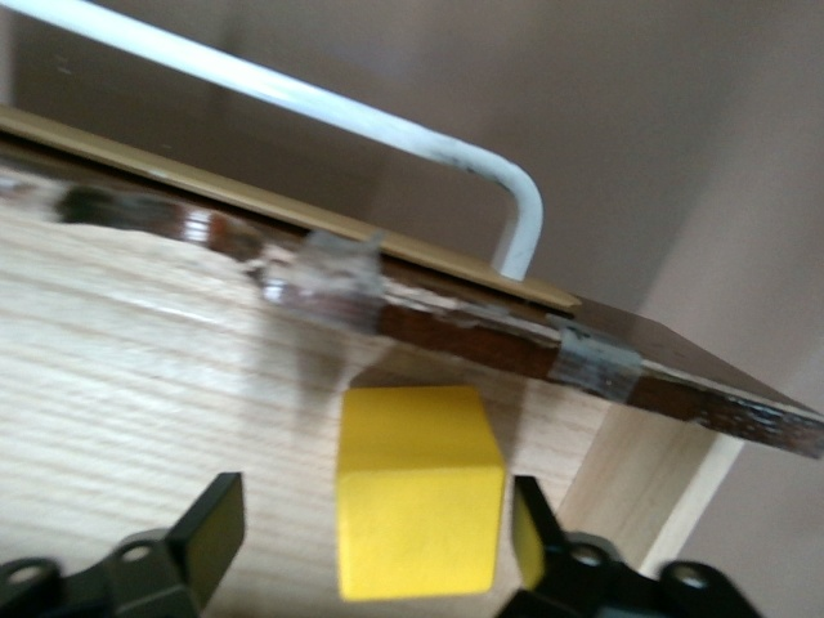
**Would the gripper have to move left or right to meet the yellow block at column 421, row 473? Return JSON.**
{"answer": "right"}

